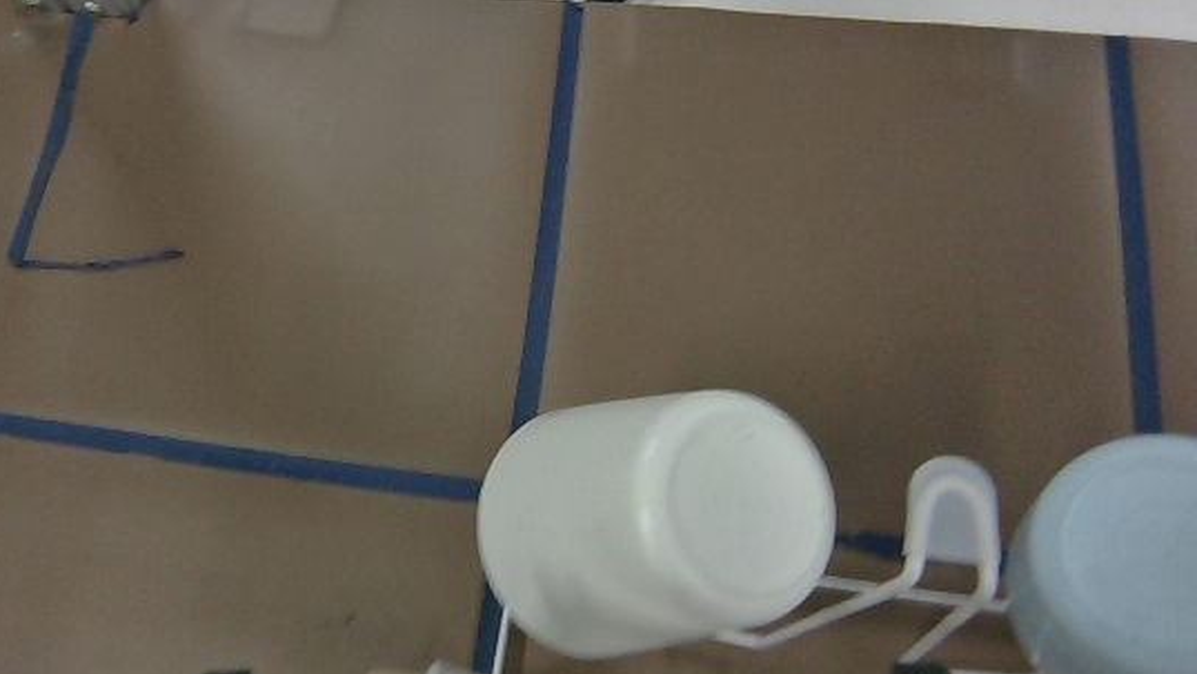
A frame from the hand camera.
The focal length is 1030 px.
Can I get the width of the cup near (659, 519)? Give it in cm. 6.2 cm
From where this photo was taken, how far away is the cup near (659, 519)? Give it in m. Roughly 0.248 m from the viewpoint.
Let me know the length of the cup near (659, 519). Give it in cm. around 10.0 cm
